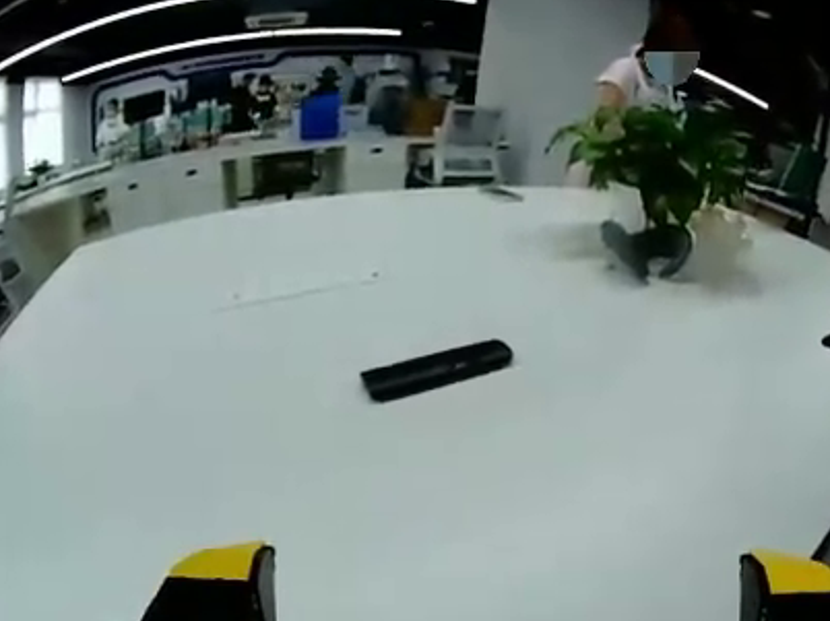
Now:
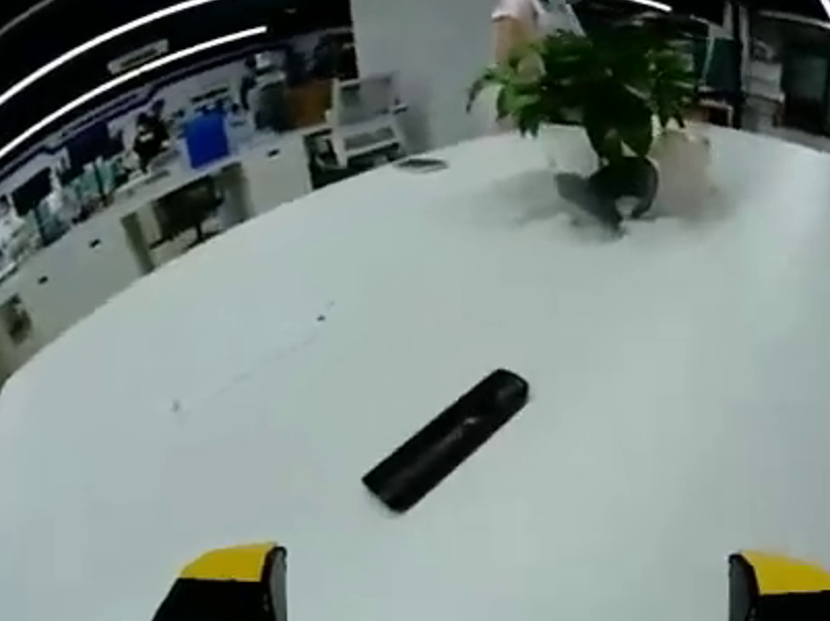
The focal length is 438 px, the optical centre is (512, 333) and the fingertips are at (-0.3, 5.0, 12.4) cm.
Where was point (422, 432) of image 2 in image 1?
[418, 359]
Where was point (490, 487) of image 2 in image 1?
[455, 409]
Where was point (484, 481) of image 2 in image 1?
[452, 404]
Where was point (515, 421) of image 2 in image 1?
[495, 375]
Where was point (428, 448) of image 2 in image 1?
[419, 371]
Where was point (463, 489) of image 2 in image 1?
[434, 404]
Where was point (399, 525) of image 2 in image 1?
[375, 411]
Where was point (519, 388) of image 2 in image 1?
[505, 356]
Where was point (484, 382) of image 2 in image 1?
[479, 344]
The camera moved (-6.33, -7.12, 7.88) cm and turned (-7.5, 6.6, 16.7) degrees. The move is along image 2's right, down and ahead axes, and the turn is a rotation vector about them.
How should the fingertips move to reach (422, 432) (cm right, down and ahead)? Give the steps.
Match in image 1: (418, 359)
Lens distortion: small
Corrected for the turn = (418, 359) rotated by (7.5, -6.6, -16.7) degrees = (368, 336)
Shift in y = 336 - 432 = -96 px
Pixels from centre = 336 - 333 = 3 px
Depth = (focal length * move down - pixels from centre * move ahead) / shift = (438 * (-7.12) - 3 * 7.88) / (-96) = (-3118.56 - 23.64) / (-96) = -3142.2 / (-96) = 32.7 cm
Right of the camera ~ -6.9 cm
Down from the camera ~ 7.7 cm
From the fingertips = (right, down, depth) - fingertips = (-6.9, 7.7, 32.7) - (-0.3, 5.0, 12.4) = (-6.6, 2.7, 20.3) cm
Between the fingers? no
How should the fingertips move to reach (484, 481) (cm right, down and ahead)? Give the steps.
Match in image 1: (452, 404)
Lens distortion: small
Corrected for the turn = (452, 404) rotated by (7.5, -6.6, -16.7) degrees = (416, 369)
Shift in y = 369 - 481 = -112 px
Pixels from centre = 369 - 333 = 36 px
Depth = (focal length * move down - pixels from centre * move ahead) / shift = (438 * (-7.12) - 36 * 7.88) / (-112) = (-3118.56 - 283.68) / (-112) = -3402.24 / (-112) = 30.4 cm
Right of the camera ~ -2.1 cm
Down from the camera ~ 10.8 cm
From the fingertips = (right, down, depth) - fingertips = (-2.1, 10.8, 30.4) - (-0.3, 5.0, 12.4) = (-1.8, 5.8, 18.0) cm
Between the fingers? no
